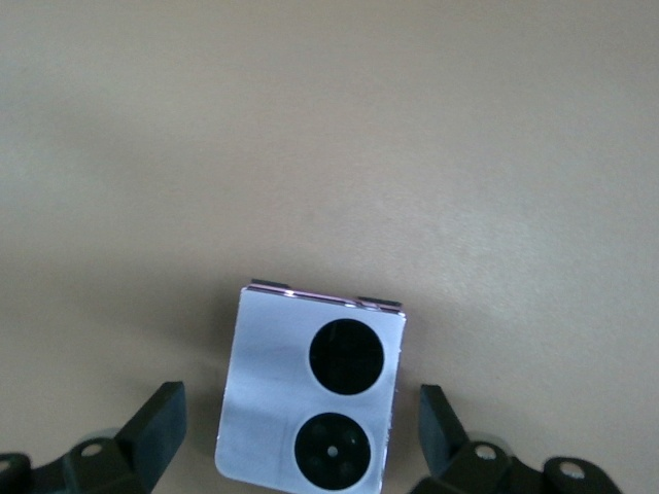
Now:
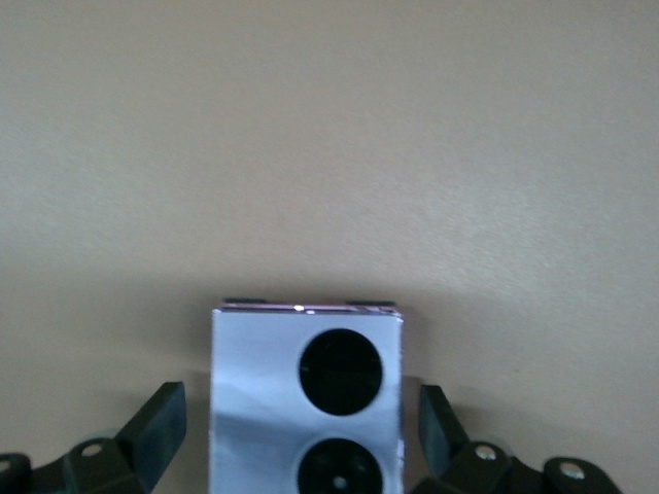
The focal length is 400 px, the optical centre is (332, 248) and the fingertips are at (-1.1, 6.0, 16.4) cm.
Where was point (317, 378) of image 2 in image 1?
[324, 364]
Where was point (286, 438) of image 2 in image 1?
[291, 409]
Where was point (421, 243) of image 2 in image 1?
[431, 255]
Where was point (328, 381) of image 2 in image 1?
[334, 366]
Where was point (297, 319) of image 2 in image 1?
[313, 306]
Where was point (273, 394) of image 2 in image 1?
[285, 367]
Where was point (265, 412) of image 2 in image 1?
[275, 383]
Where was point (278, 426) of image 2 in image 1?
[285, 397]
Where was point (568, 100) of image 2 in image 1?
[578, 150]
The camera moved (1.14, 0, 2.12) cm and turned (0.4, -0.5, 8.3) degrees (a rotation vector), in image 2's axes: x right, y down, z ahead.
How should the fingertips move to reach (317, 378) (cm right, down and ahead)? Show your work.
In image 1: (324, 364)
Lens distortion: small
With the camera's turn undone = (324, 364) rotated by (-0.4, 0.5, -8.3) degrees = (345, 367)
Shift in x = 345 − 317 = 28 px
Pixels from centre = 345 − 332 = 13 px
Depth = (focal length × move right − pixels from centre × move ahead) / shift = (400 × 1.14 − 13 × 2.12) / 28 = (456 − 27.56) / 28 = 428.44 / 28 = 15.3 cm
Right of the camera = (x − centre x) × depth / focal length = (317 − 332) × 15.3 / 400 = -0.6 cm
Down from the camera = (y − centre y) × depth / focal length = (378 − 248) × 15.3 / 400 = 5.0 cm
Offset = (right, down, depth) − fingertips = (-0.6, 5.0, 15.3) − (-1.1, 6.0, 16.4) = (0.5, -1.0, -1.1) cm
Between the fingers? maybe
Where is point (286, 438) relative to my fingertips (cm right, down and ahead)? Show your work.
In image 1: (291, 409)
Lens distortion: small
With the camera's turn undone = (291, 409) rotated by (-0.4, 0.5, -8.3) degrees = (318, 416)
Shift in x = 318 − 286 = 32 px
Pixels from centre = 318 − 332 = -14 px
Depth = (focal length × move right − pixels from centre × move ahead) / shift = (400 × 1.14 − (-14) × 2.12) / 32 = (456 − (-29.68)) / 32 = 485.68 / 32 = 15.2 cm
Right of the camera = (x − centre x) × depth / focal length = (286 − 332) × 15.2 / 400 = -1.7 cm
Down from the camera = (y − centre y) × depth / focal length = (438 − 248) × 15.2 / 400 = 7.2 cm
Offset = (right, down, depth) − fingertips = (-1.7, 7.2, 15.2) − (-1.1, 6.0, 16.4) = (-0.6, 1.2, -1.2) cm
Between the fingers? maybe
